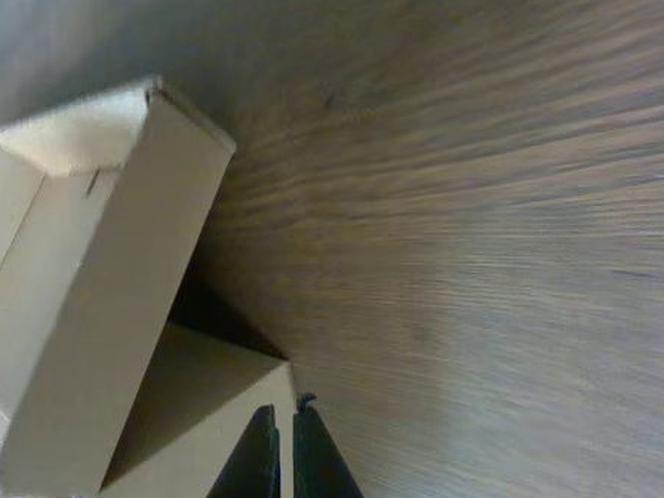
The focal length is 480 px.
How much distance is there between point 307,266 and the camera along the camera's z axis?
0.197 meters

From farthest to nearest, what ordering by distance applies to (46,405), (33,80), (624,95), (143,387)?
(33,80) > (143,387) > (46,405) > (624,95)

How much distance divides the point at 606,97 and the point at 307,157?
9.5 centimetres

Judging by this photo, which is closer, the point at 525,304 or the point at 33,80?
the point at 525,304

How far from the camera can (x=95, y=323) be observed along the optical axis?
0.146 m

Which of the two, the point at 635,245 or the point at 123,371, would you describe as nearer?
the point at 635,245

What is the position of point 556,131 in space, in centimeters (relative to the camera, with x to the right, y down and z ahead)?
(5.5, -2.9, 12.4)

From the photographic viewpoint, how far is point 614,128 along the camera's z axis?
0.117 metres

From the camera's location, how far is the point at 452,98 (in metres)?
0.137

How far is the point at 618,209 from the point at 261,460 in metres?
0.103

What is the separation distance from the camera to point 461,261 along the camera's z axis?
153mm

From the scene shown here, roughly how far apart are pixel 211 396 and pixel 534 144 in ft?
0.506

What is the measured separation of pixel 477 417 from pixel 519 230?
7.0cm

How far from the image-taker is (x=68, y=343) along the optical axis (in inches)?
5.49

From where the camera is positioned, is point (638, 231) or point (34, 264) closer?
point (638, 231)

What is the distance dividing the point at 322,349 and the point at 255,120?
0.099 meters

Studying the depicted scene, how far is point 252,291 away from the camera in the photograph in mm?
226

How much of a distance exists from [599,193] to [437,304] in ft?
0.196

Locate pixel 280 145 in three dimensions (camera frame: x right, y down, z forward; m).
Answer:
(-0.020, -0.039, 0.183)

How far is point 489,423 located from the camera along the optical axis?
0.167m

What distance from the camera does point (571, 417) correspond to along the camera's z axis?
0.148 meters

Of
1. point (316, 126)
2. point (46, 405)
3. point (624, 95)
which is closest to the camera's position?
point (624, 95)

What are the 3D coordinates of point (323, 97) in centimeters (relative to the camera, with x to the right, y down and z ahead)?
(-0.3, -5.2, 16.4)
